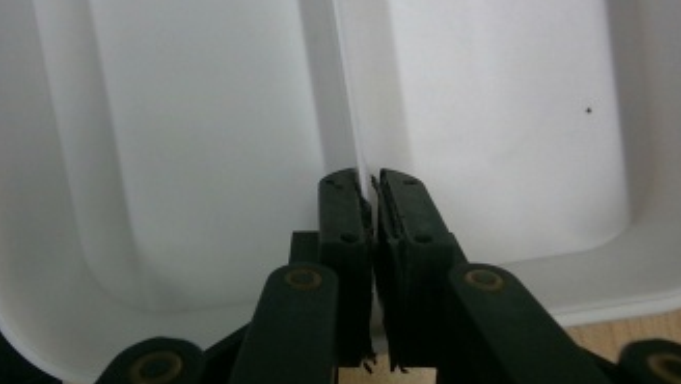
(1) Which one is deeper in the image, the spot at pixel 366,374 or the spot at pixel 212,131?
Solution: the spot at pixel 366,374
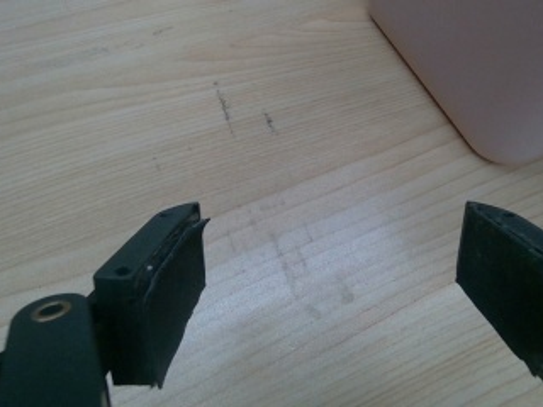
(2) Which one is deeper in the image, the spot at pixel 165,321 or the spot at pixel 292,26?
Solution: the spot at pixel 292,26
